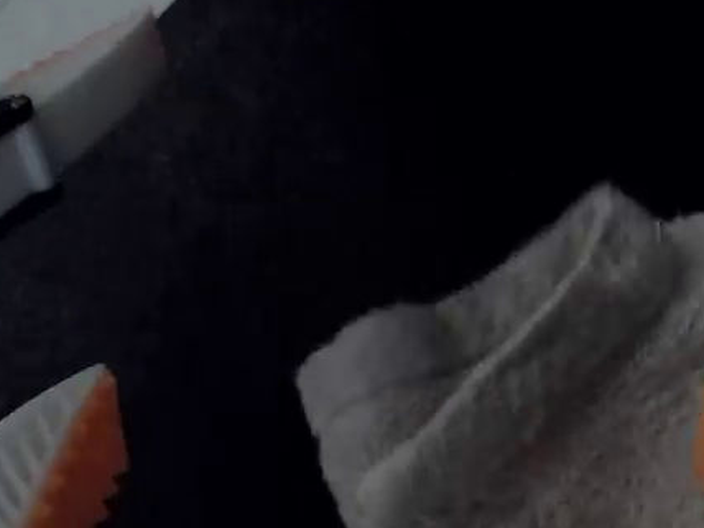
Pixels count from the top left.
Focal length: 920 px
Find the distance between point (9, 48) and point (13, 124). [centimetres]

36.4cm.

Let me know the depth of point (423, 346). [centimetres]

16.5cm.

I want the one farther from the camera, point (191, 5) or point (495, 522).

Point (191, 5).

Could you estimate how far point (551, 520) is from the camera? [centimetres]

16.4cm.

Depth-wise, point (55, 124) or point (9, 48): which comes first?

Point (55, 124).

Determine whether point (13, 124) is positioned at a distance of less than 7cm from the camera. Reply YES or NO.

NO.

